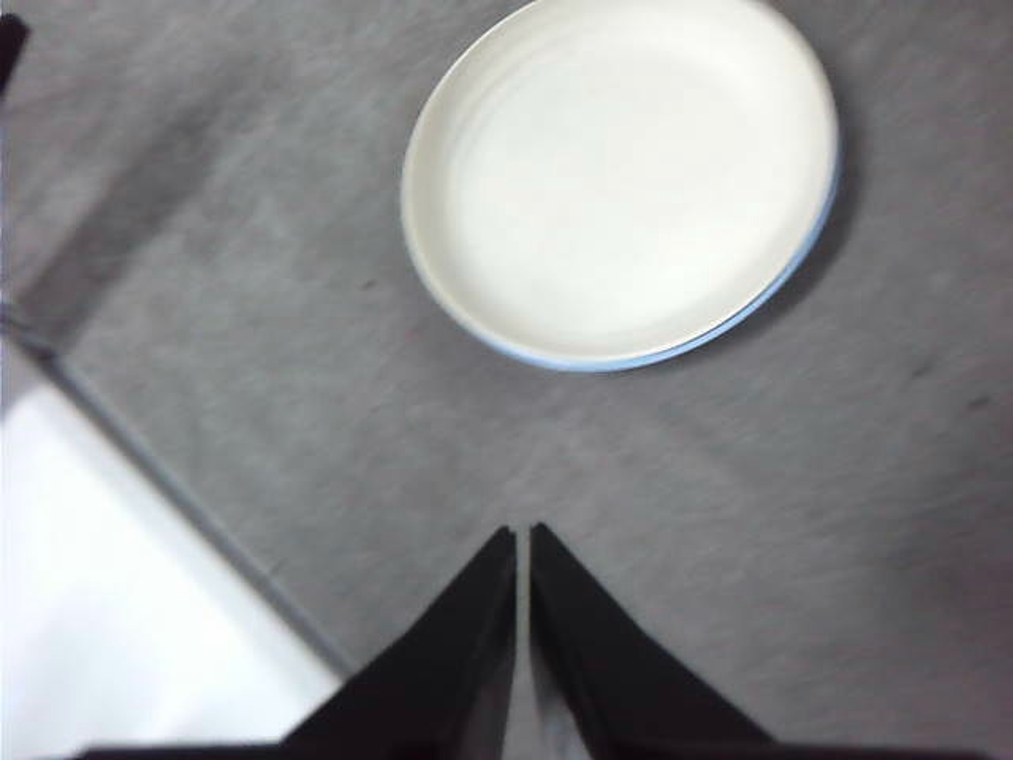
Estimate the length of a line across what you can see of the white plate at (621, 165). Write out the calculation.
Actual size ≈ 20.4 cm
Edges: (402, 185), (834, 185)
Size in the image = 834 − 402 = 432 px
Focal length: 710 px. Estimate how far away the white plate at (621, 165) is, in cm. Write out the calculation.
Depth = focal length × actual size ÷ size in the image = 710 × 20.4 ÷ 432 = 33.5 cm
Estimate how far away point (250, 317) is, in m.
0.421
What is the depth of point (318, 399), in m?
0.390
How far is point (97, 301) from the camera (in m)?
0.466
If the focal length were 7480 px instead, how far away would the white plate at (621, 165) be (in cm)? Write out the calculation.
Depth = focal length × actual size ÷ size in the image = 7480 × 20.4 ÷ 432 = 353.2 cm
